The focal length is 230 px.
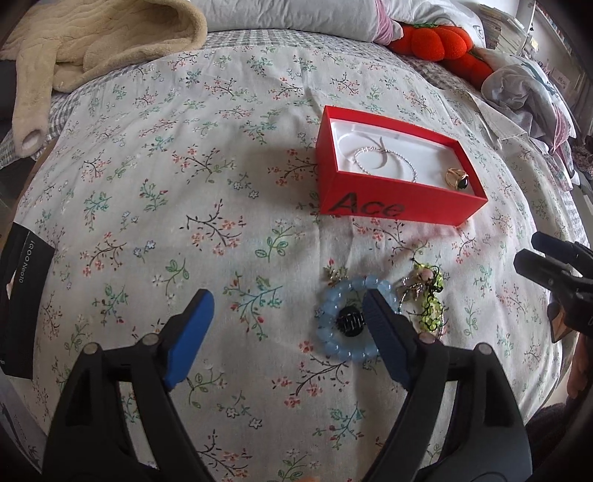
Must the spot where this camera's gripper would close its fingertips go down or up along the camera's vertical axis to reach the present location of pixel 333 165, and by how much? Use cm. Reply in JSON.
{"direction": "up", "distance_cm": 8.6}

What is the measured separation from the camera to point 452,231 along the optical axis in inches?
8.18

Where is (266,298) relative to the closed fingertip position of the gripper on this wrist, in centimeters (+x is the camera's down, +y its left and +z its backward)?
(1.5, 1.5, -4.2)

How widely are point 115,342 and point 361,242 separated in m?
0.232

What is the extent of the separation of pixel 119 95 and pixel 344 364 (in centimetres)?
56.8

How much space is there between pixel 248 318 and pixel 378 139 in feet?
0.694

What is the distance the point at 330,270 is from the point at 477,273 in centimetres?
17.4

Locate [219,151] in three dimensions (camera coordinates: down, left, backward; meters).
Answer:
(-0.092, 0.075, -0.237)

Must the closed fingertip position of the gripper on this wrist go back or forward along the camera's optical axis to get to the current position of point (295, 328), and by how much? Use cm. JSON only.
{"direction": "forward", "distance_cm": 3.3}

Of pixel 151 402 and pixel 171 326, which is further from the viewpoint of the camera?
pixel 171 326

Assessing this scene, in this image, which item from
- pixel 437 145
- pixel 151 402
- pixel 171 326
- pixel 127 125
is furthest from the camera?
pixel 127 125

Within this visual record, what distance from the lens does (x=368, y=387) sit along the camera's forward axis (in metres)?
0.139

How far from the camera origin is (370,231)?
0.199 metres

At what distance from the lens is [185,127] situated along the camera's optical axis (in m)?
0.259

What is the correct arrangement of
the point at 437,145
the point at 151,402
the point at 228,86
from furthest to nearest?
the point at 228,86 → the point at 437,145 → the point at 151,402

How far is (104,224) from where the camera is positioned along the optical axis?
185 mm

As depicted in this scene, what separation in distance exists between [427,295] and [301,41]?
0.571 metres

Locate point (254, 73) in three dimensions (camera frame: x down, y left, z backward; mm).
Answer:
(-280, 57, -324)

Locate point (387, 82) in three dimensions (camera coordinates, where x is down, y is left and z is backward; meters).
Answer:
(-0.297, -0.197, -0.344)

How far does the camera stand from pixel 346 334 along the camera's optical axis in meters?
0.161

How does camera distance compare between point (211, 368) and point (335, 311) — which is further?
point (335, 311)

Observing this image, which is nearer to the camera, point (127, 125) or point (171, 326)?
point (171, 326)

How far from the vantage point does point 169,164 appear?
0.226 m

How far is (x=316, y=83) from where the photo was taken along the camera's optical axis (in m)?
0.339

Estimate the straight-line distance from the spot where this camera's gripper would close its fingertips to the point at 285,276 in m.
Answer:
0.050

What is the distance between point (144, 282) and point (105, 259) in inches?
2.08

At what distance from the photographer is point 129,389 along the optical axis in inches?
4.57
